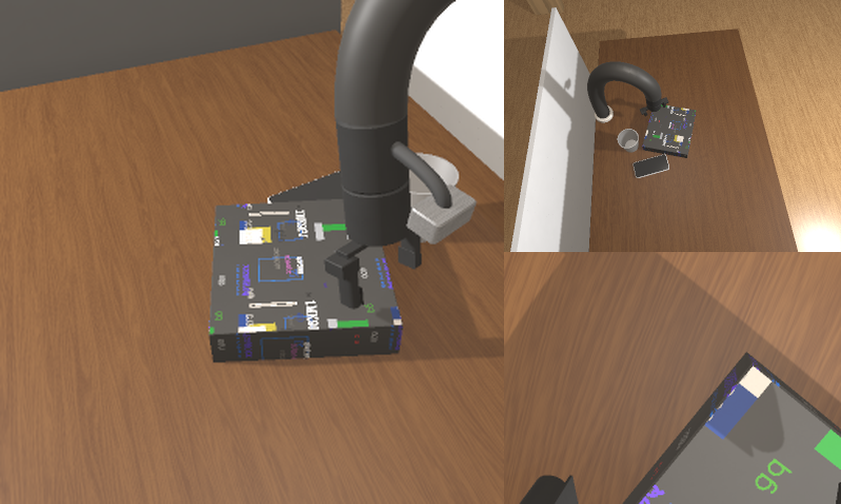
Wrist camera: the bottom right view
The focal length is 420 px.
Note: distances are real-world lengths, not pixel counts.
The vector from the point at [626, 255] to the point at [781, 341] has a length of eight centimetres.
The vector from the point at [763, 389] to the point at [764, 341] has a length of five centimetres.
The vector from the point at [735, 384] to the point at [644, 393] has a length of six centimetres.
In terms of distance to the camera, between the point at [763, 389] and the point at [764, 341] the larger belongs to the point at [764, 341].
